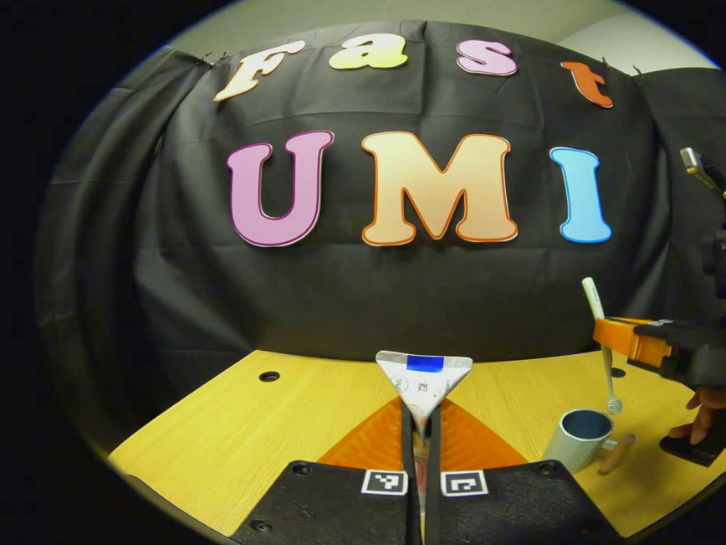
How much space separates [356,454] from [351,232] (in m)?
0.531

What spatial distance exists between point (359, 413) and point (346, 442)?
1.276ft

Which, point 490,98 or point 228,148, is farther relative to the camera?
point 228,148

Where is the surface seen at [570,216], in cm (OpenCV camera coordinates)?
(47.1, -16.1, 47.5)

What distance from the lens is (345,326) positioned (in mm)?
619

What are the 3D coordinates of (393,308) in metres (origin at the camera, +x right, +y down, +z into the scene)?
(0.067, 0.091, 0.588)

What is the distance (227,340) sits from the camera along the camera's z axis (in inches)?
27.10

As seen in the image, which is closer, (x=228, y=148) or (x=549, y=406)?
(x=549, y=406)

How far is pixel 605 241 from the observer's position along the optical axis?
0.452m

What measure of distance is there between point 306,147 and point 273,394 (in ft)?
1.983

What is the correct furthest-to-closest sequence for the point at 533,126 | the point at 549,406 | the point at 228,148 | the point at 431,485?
the point at 228,148 > the point at 533,126 > the point at 549,406 > the point at 431,485

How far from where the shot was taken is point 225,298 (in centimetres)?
66.7

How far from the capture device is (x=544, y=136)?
0.471 meters

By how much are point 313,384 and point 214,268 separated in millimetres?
427

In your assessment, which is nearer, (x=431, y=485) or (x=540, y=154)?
(x=431, y=485)

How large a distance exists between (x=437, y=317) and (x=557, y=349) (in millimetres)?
327

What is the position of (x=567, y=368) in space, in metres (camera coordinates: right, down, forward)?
(0.454, 0.252, 0.440)

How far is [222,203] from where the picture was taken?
0.621 meters

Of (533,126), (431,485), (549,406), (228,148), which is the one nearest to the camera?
(431,485)

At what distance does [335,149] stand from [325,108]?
15.0 centimetres

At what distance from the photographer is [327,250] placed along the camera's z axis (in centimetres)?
59.7

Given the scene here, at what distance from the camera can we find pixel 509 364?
0.522m

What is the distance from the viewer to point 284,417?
0.406 meters
